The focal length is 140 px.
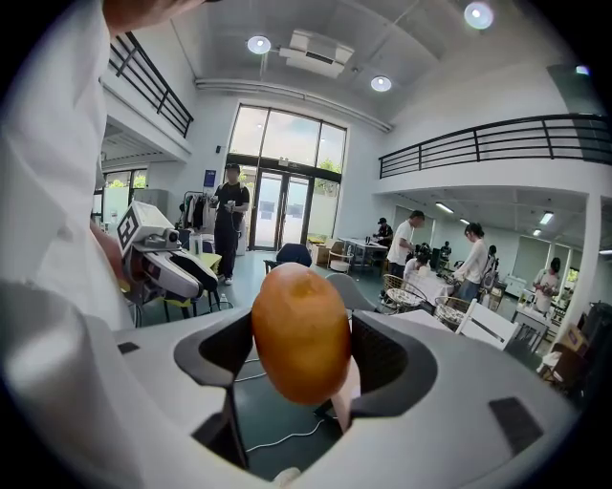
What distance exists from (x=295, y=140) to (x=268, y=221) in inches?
101.89

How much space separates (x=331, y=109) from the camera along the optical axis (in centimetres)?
346.8

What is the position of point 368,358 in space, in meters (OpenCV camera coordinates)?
(0.038, 0.069, 0.068)

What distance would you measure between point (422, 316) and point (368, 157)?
506.3cm

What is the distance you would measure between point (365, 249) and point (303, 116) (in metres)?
4.36

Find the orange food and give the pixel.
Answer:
(298, 331)

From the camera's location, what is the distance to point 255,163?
367.3 cm

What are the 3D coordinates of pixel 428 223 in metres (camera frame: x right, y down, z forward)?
(5.760, -0.913, 5.498)

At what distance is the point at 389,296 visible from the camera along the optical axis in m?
1.42

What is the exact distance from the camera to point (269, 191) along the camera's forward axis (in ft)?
13.03

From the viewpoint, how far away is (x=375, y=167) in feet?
14.14

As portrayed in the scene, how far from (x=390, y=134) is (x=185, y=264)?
602.8 cm

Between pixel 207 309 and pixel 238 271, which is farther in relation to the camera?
pixel 238 271

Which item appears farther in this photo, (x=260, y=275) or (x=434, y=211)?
(x=434, y=211)

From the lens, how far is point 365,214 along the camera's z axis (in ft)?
14.91

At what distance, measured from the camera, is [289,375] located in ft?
0.21

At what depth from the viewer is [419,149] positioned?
9.288 ft

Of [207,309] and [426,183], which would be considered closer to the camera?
[207,309]
